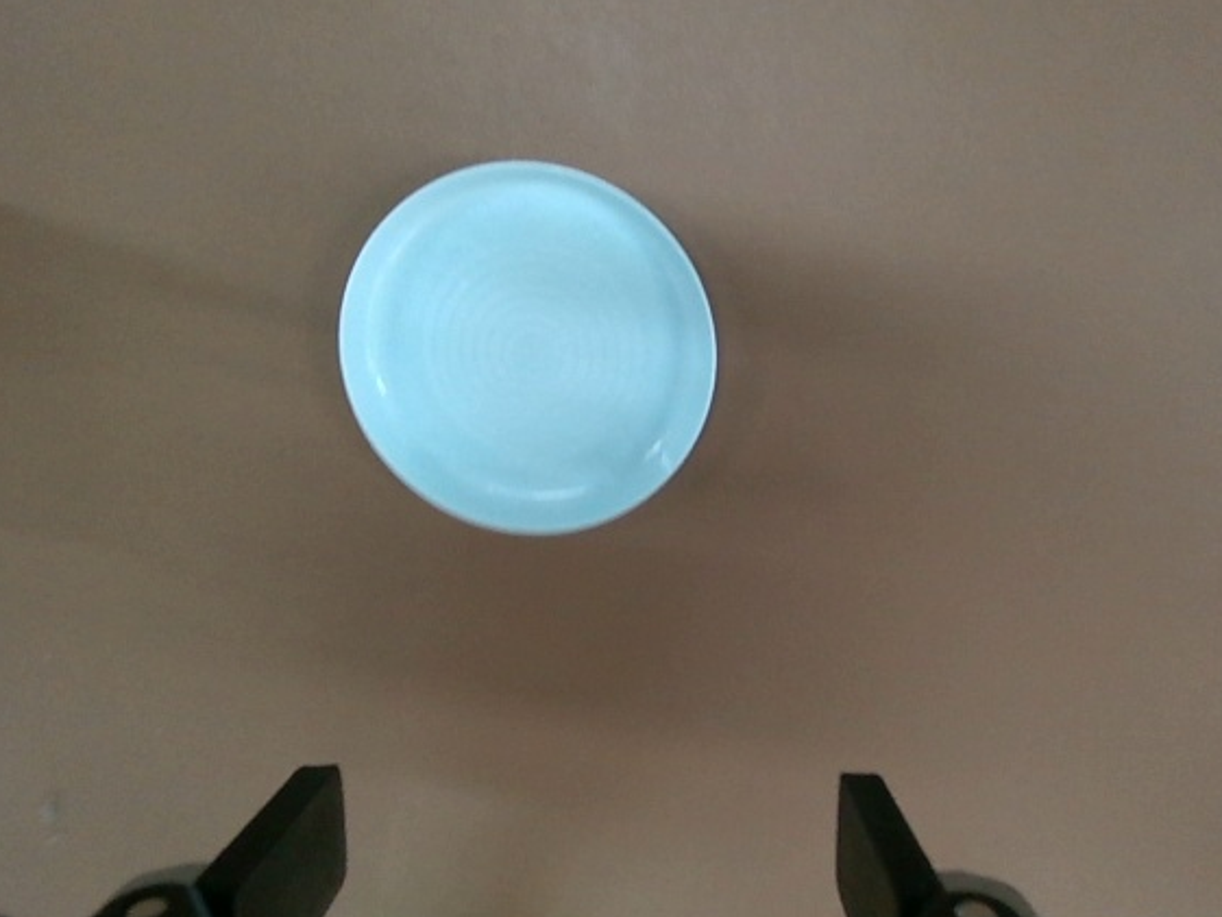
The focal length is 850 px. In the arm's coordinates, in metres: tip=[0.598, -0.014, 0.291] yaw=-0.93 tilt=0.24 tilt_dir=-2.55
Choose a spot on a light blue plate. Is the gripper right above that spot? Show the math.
Light blue plate: pixel (528, 347)
Spot straight below the gripper: (633, 404)
Gap right in the image ≈ -0.054 m
Gap up in the image ≈ 0.030 m
Image right, in the arm's axes = (cos(yaw), sin(yaw)) = (cos(-0.93), sin(-0.93)) = (0.598, -0.802)
Image up, in the arm's axes = (-sin(yaw), cos(yaw)) = (0.802, 0.598)
Move = gap right × image right + gap up × image up = -0.054 × (0.598, -0.802) + 0.030 × (0.802, 0.598) = (-0.008, 0.061) m
Target = tip + move = (0.598, -0.014) + (-0.008, 0.061) = (0.590, 0.047) m
Length of the move = √((-0.008)² + 0.061²) = 0.062 m
Lined up (within 0.02 m)? 0.062 ≥ 0.02, so no
